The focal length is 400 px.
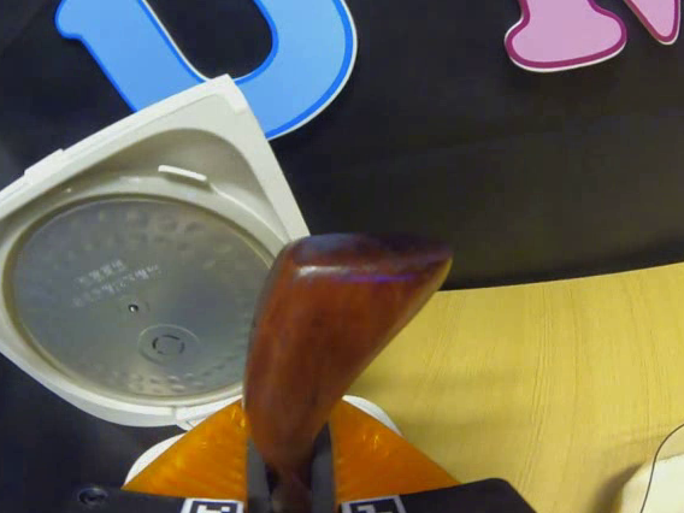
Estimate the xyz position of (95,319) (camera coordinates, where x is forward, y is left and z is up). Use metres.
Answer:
(0.194, 0.145, -0.046)

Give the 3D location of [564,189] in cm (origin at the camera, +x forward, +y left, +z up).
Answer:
(37.8, -25.4, 7.8)

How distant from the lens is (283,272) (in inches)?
3.07

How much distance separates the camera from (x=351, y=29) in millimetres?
273

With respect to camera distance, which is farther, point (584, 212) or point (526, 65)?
point (584, 212)

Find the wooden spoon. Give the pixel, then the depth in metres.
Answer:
(326, 330), 0.079 metres

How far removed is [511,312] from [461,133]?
300mm

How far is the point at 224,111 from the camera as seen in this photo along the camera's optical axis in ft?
0.48

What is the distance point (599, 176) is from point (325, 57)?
0.32 m

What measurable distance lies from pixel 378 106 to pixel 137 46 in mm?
251

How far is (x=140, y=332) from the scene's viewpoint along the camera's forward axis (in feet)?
0.68

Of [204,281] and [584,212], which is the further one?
[584,212]

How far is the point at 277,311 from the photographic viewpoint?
7.9 cm

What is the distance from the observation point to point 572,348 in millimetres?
403

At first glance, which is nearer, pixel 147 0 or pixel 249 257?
pixel 249 257

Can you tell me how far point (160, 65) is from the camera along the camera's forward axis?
309mm

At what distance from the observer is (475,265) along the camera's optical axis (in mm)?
519

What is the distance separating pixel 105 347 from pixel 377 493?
8.09 inches
